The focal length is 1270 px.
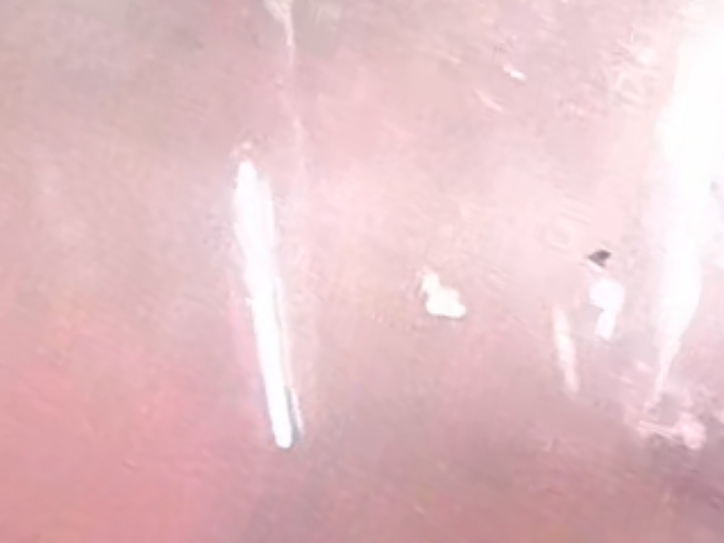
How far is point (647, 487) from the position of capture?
97.2 centimetres

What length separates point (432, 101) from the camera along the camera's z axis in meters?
1.514

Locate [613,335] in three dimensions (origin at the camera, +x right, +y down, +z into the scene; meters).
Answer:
(0.221, 0.055, 1.103)

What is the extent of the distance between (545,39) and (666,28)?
0.164 metres

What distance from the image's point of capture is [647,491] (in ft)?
3.181

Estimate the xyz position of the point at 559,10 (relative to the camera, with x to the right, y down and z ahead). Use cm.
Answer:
(24.3, -32.0, 152.3)

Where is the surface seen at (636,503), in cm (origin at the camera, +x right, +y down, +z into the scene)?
(20.8, 17.4, 96.3)

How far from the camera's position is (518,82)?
58.93 inches

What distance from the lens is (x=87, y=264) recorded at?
5.352 feet

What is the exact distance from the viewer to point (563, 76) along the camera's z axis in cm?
151.2

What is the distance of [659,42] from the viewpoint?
154.5 cm

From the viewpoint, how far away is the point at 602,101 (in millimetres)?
1526

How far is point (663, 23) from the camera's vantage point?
1.543 meters
